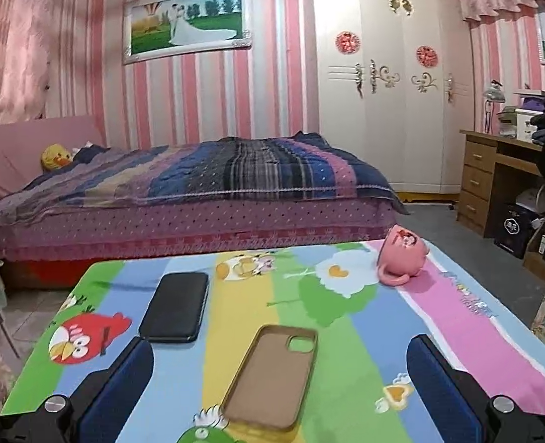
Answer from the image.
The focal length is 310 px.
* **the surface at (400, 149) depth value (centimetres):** 253.8
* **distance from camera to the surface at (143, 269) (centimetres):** 53.5
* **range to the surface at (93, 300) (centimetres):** 44.4
